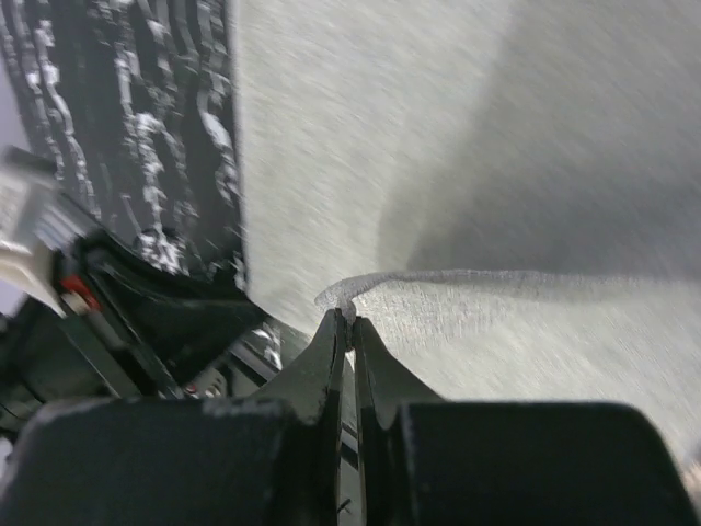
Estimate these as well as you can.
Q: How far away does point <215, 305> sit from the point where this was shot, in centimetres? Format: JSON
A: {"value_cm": 26.9}
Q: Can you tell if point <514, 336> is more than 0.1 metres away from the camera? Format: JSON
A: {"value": true}
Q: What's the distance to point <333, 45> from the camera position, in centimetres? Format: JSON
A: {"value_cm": 18.5}
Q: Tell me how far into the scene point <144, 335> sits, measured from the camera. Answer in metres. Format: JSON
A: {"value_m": 0.236}
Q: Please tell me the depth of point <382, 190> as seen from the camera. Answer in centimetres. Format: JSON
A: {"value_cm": 20.5}
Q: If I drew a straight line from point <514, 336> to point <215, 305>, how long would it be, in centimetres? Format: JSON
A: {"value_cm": 17.6}
